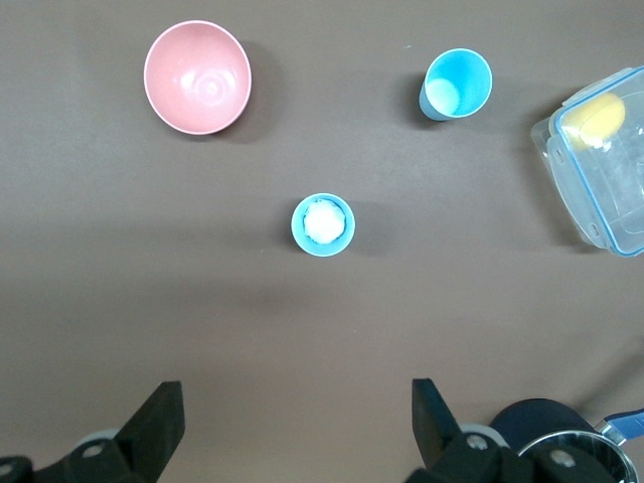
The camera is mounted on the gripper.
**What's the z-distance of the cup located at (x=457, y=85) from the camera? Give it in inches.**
19.8 inches

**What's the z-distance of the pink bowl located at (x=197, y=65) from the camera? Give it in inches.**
20.1 inches

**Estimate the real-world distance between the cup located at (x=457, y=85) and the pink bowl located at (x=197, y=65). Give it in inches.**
13.4 inches

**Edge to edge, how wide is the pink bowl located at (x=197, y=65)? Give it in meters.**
0.132 meters

